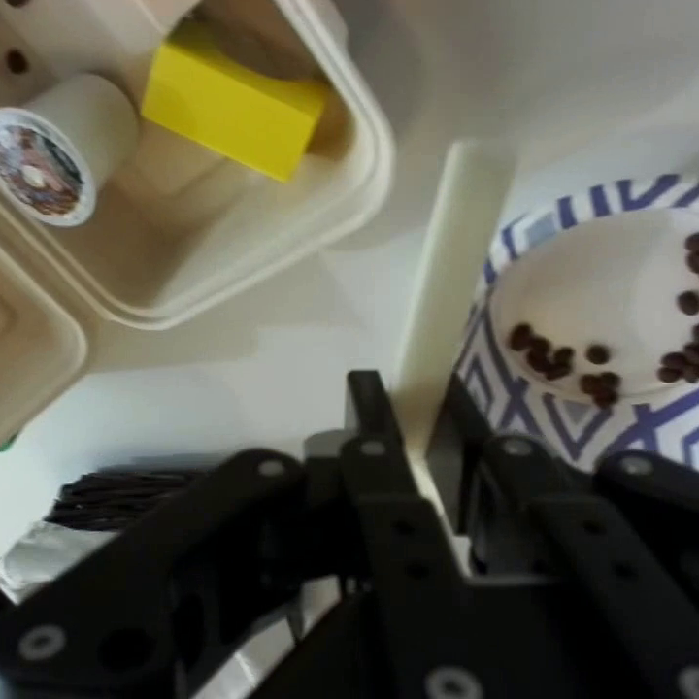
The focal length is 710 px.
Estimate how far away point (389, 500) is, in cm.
10.4
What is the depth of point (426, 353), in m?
0.156
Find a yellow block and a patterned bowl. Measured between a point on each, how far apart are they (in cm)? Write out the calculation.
Yellow block: pixel (247, 113), depth ≈ 25.1 cm
Patterned bowl: pixel (596, 282), depth ≈ 29.4 cm
Offset across the image ≈ 15.3 cm
Depth offset = 29.4 − 25.1 = 4.3 cm
Distance = √(offset across the image² + depth offset²) = √(15.3² + 4.3²) = 15.9 cm
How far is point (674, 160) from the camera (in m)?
0.257
